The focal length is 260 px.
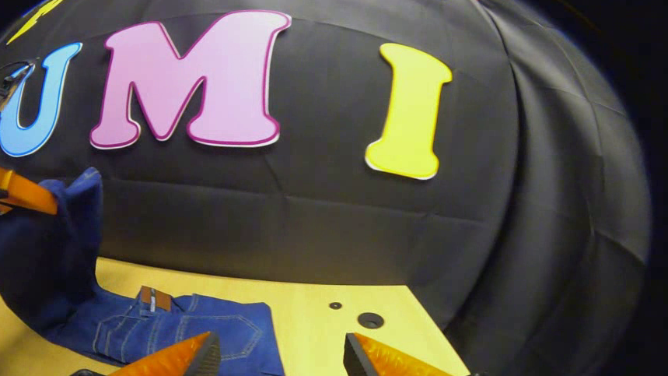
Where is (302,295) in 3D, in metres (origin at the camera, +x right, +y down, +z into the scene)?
(-0.061, 0.256, 0.477)

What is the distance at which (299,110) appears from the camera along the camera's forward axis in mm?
406

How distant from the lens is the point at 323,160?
0.438 m

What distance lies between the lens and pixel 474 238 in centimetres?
55.9

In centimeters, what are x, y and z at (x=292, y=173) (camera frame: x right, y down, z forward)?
(-7.3, -2.9, 43.4)

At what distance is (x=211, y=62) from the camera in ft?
1.139

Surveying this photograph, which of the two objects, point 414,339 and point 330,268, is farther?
point 330,268

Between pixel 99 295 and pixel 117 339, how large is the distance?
0.144 meters

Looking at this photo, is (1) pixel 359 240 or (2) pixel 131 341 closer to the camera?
(2) pixel 131 341

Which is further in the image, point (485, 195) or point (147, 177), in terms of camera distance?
point (485, 195)

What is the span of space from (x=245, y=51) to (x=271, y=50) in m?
0.045

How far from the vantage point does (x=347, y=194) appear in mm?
465

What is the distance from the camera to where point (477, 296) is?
583mm

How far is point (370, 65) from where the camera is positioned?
16.11 inches

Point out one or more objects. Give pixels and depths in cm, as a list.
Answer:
- jeans (153, 325): 25.4 cm

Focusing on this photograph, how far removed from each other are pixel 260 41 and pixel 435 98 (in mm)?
342

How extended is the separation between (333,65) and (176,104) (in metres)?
0.281

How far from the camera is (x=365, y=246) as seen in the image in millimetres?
509
